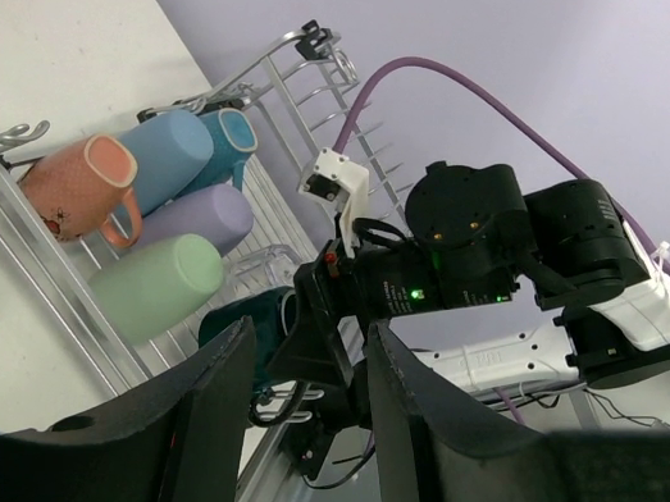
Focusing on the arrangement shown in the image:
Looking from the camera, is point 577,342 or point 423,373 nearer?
point 423,373

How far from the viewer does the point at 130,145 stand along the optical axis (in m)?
0.454

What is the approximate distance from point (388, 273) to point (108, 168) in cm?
22.9

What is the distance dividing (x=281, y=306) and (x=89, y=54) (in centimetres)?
41.8

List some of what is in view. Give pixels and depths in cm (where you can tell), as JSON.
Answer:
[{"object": "rack", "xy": [294, 90]}, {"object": "orange cup", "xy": [82, 185], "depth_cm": 37.9}]

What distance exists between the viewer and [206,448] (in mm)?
92

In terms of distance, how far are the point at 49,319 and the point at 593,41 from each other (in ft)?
2.361

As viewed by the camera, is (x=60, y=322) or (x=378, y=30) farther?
(x=378, y=30)

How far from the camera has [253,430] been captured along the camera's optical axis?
583 mm

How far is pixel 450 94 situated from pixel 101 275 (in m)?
0.550

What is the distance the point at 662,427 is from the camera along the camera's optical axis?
881mm

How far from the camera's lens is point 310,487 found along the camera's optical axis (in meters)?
0.617

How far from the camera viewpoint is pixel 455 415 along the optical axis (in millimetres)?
81

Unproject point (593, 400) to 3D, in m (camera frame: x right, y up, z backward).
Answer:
(0.467, -0.269, -0.891)

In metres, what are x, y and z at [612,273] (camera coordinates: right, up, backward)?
(0.183, -0.015, -0.328)

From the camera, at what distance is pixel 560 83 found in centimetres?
69.9

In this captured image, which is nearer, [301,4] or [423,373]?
[423,373]

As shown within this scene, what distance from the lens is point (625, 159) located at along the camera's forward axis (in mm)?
715
